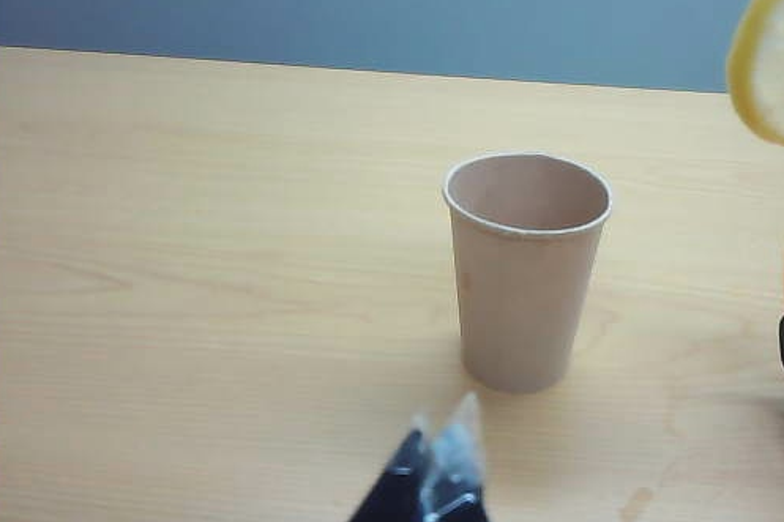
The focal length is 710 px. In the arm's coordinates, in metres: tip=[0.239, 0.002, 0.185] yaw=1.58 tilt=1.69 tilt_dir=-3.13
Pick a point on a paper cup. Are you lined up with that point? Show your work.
Paper cup: at (529, 212)
Going straight down, the gripper lands: below the picture
Error right in the picture ≈ 0.023 m
Error up in the picture ≈ 0.244 m
Picture right, in the arm's axes = (cos(yaw), sin(yaw)) = (cos(1.58), sin(1.58)) = (-0.009, 1.000)
Picture up, in the arm's axes = (-sin(yaw), cos(yaw)) = (-1.000, -0.009)
Move = error right · picture right + error up · picture up = 0.023 · (-0.009, 1.000) + 0.244 · (-1.000, -0.009) = (-0.244, 0.021) m
Target = tip + move = (0.239, 0.002) + (-0.244, 0.021) = (-0.005, 0.023) m
Length of the move = √((-0.244)² + 0.021²) = 0.245 m
Lined up (within 0.02 m)? 0.245 ≥ 0.02, so no
